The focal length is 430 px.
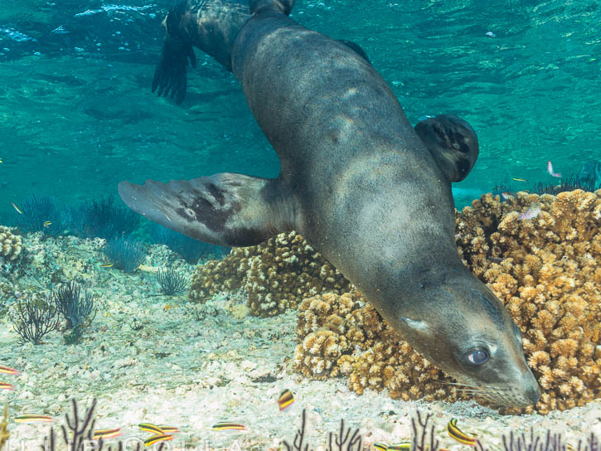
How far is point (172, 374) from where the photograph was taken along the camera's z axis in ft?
15.1

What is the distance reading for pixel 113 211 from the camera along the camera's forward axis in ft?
46.8

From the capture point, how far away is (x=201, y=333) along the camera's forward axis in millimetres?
6100

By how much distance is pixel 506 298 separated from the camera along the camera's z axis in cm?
371

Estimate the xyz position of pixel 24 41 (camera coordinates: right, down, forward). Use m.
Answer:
(-10.31, -6.96, 17.44)

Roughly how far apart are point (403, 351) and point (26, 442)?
2.92m

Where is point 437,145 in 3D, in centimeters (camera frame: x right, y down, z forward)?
(157, -91, 472)

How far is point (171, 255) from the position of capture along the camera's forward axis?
12.5 m

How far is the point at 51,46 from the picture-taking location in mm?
17687

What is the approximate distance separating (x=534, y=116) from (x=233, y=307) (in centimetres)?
2591

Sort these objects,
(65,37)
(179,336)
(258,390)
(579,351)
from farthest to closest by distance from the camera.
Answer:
(65,37), (179,336), (258,390), (579,351)

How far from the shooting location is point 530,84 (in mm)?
20944

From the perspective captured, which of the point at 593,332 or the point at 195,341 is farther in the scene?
the point at 195,341

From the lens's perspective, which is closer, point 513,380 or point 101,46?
point 513,380

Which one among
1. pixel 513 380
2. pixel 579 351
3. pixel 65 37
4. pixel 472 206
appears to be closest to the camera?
pixel 513 380

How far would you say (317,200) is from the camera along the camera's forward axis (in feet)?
13.5

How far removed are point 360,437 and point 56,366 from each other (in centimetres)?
412

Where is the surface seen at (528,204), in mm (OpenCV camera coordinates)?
(2703, -250, 4771)

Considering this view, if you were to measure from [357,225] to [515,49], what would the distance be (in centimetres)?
1804

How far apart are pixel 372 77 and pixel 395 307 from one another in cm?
279

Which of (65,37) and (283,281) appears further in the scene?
(65,37)

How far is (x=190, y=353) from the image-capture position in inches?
209

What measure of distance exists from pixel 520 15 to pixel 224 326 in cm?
1582
